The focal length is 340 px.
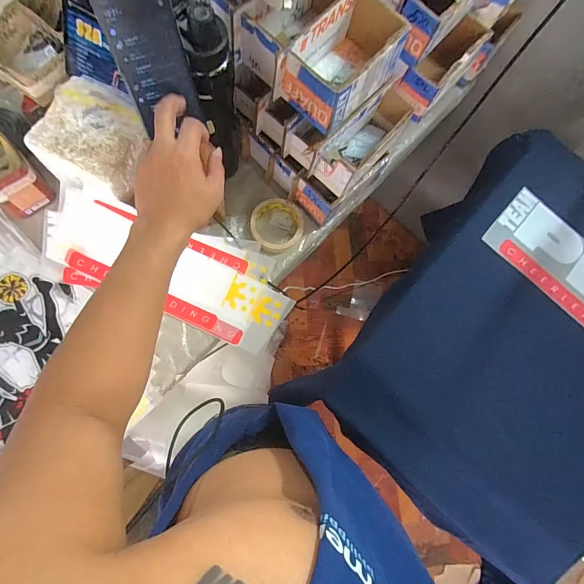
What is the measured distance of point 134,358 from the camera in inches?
12.78

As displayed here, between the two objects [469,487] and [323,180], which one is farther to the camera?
[323,180]

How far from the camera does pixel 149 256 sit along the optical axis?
13.47 inches

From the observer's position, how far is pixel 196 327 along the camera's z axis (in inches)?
23.17

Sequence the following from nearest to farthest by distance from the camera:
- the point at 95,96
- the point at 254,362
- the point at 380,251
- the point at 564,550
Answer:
the point at 564,550 < the point at 95,96 < the point at 254,362 < the point at 380,251

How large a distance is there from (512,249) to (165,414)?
847 millimetres

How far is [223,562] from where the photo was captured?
0.489 feet

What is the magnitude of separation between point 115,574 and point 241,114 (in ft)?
2.07

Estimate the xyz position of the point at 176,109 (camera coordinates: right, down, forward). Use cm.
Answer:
(-12.8, -19.8, 39.4)

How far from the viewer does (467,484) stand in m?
0.46

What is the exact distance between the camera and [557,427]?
0.49m

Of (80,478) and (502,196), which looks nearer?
(80,478)

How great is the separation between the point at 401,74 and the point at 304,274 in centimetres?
91.4

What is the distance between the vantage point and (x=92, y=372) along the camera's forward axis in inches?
11.38

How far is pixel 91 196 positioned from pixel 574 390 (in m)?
0.80

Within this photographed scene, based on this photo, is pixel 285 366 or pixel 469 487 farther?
pixel 285 366

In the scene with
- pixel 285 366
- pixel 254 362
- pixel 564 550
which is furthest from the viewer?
pixel 285 366

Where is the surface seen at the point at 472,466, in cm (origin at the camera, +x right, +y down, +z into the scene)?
(24.9, 24.3, 46.4)

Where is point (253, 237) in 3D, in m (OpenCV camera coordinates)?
(-0.071, -0.096, 0.632)

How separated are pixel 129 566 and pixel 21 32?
0.80 meters

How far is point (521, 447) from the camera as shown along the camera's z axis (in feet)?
1.57

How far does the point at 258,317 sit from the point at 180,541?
1.474 ft

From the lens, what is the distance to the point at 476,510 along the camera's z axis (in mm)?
458
